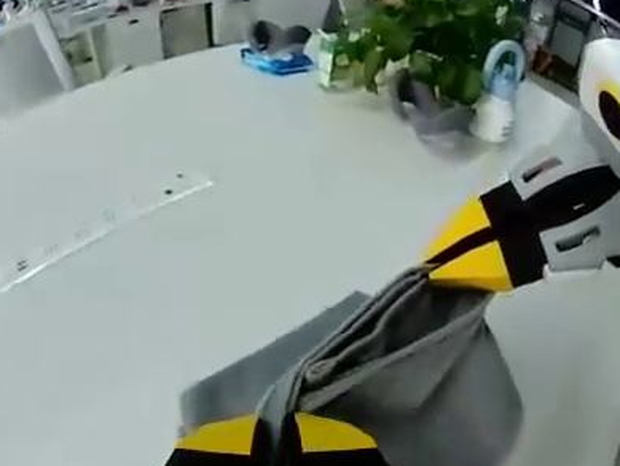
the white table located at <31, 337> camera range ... 22.4 centimeters.
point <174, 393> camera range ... 21.8 centimeters.
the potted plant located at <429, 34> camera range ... 48.8 centimeters.
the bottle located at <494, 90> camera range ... 50.9 centimeters.
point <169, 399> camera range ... 21.3 centimeters.
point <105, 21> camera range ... 168.6 centimeters.
